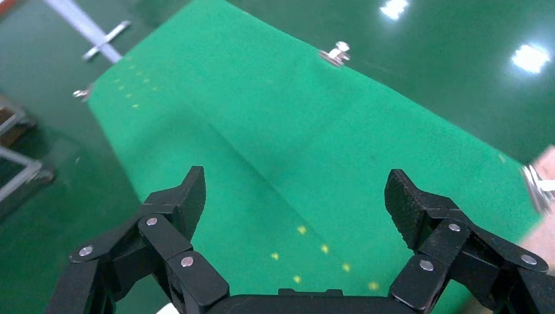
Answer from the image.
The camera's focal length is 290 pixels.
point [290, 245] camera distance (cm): 55.1
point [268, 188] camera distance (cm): 62.7
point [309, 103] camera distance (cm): 69.1
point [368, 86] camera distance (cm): 64.2
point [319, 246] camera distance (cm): 53.3
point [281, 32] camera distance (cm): 84.1
